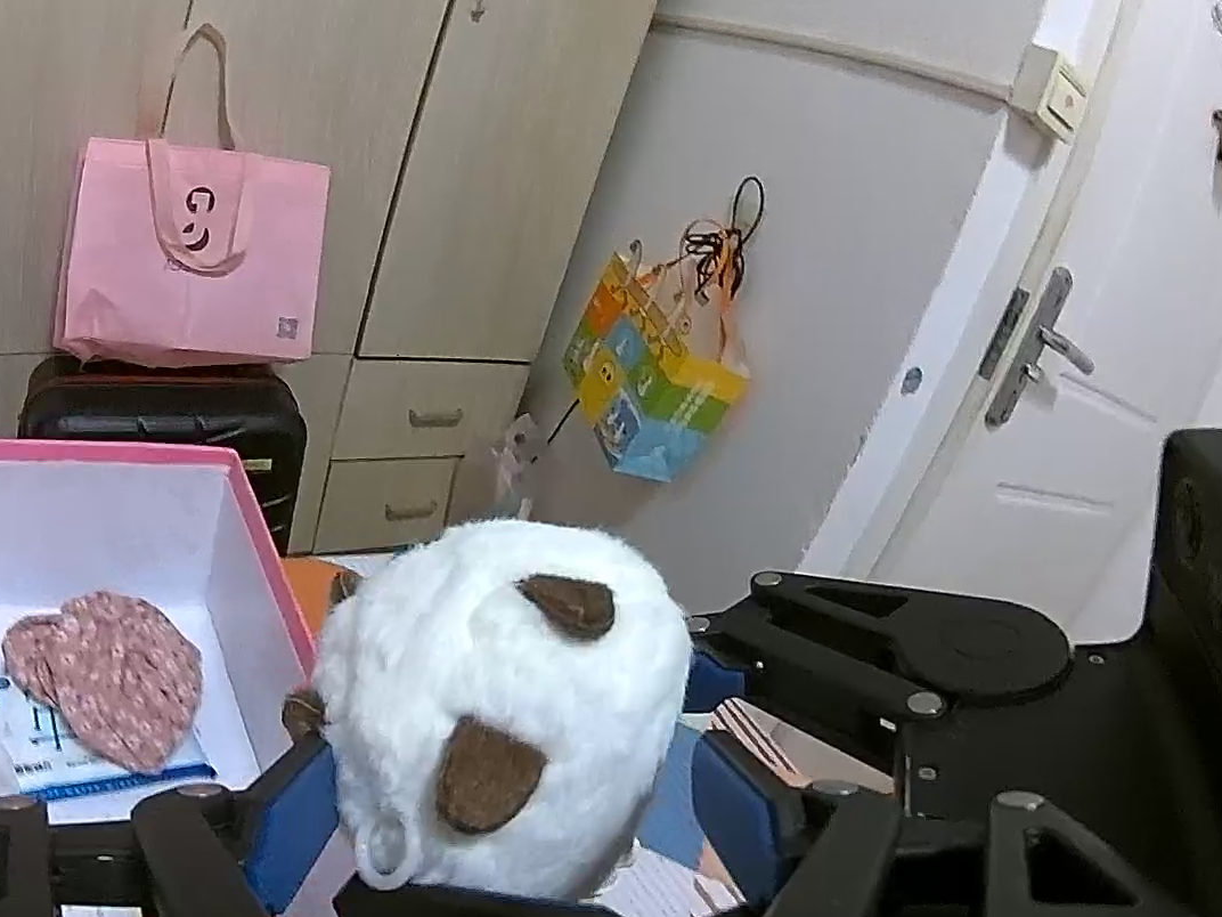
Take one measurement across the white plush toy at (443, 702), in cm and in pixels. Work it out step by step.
Actual span ≈ 6.5 cm
Edge pixels: (317, 693), (677, 721)
Apparent span = √((677 − 317)² + (721 − 693)²) = 361 px
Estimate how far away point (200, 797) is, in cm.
10.1
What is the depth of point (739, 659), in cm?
19.1
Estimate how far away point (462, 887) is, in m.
0.14
